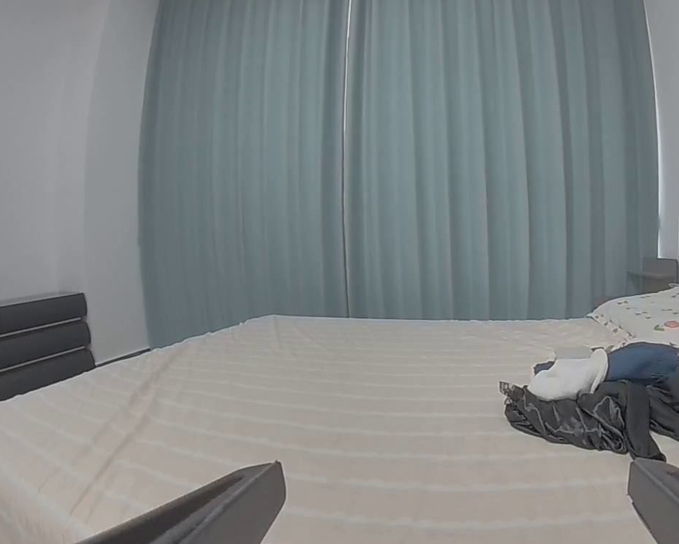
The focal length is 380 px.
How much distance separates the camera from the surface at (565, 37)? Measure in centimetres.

157.1

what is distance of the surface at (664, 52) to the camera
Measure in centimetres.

122.4

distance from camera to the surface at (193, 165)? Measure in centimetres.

253.3

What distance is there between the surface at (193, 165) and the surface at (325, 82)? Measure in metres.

1.052

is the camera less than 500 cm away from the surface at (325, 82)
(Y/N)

Y

